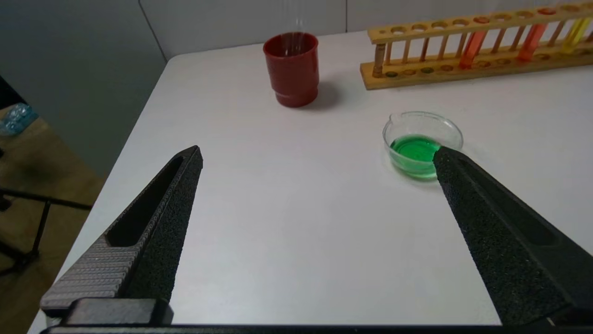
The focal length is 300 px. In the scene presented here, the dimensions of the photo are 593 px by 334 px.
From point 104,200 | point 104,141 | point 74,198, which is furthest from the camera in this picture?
point 74,198

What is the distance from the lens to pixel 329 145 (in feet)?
1.351

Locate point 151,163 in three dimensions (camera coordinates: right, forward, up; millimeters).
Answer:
(-205, 430, 2)

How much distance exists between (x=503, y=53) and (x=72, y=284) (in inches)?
24.46

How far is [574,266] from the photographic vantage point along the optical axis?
69 mm

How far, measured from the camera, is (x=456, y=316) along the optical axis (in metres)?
0.256

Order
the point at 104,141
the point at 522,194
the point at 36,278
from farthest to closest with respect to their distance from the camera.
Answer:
the point at 36,278
the point at 104,141
the point at 522,194

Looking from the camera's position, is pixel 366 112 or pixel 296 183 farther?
pixel 366 112

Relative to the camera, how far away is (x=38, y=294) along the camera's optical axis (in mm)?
1139

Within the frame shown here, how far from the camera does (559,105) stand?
41.3 cm

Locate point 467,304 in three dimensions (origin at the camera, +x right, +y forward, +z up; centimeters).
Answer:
(15.3, 26.1, -12.3)

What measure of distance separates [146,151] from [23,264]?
4.177 ft

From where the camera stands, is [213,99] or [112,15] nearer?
[213,99]

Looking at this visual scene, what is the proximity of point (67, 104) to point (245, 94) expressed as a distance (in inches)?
22.65

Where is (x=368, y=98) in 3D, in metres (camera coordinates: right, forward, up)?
(0.119, 0.473, 0.105)

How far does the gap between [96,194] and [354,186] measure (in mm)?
1658

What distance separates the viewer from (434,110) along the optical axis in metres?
0.438

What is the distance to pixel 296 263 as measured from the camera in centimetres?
30.5

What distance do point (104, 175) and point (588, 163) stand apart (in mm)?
1198

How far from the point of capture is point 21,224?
137.0 cm

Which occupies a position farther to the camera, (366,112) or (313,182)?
(366,112)

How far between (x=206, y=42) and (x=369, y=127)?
0.430m

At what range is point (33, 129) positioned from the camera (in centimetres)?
208.7
